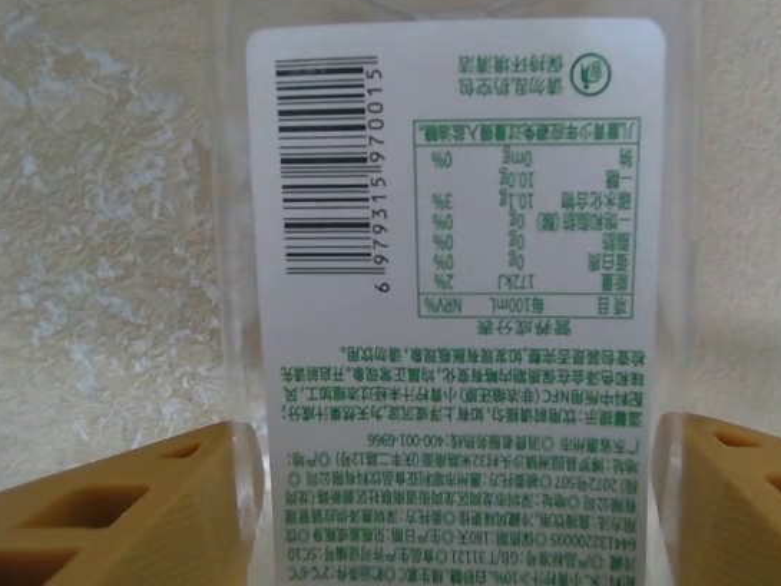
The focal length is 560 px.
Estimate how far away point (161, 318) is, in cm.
11.5
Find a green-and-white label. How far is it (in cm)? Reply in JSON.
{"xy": [457, 174], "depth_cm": 7.5}
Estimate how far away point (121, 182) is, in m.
0.111
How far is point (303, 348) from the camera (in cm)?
7.8
